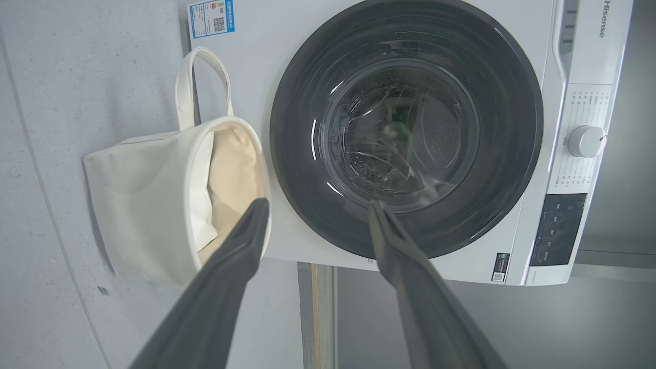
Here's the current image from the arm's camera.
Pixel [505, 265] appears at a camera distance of forty-two centimetres.
